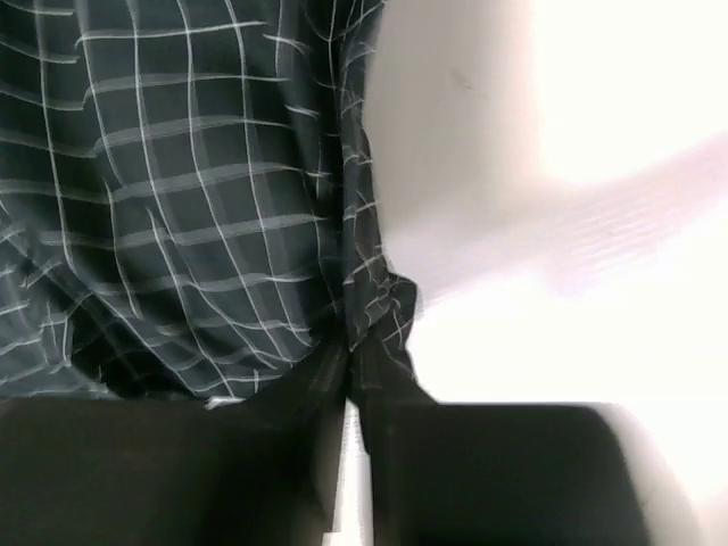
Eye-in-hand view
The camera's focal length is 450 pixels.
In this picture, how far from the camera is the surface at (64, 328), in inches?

Roughly 9 in from the viewpoint.

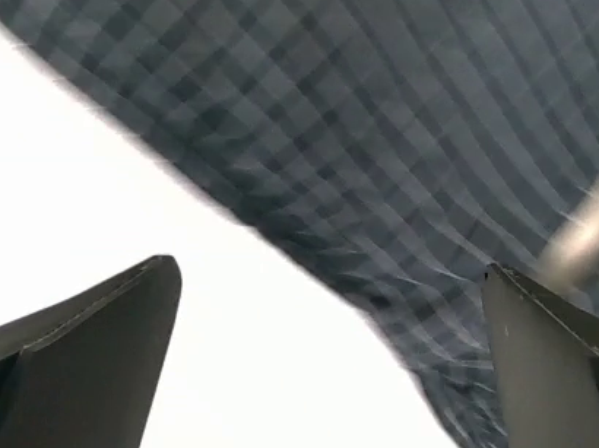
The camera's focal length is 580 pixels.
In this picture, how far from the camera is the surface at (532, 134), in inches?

Roughly 11 in from the viewpoint.

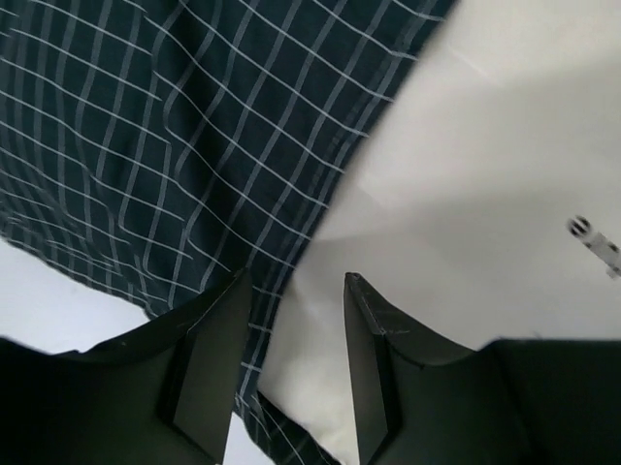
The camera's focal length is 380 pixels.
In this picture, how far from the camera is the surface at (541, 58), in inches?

Roughly 6 in from the viewpoint.

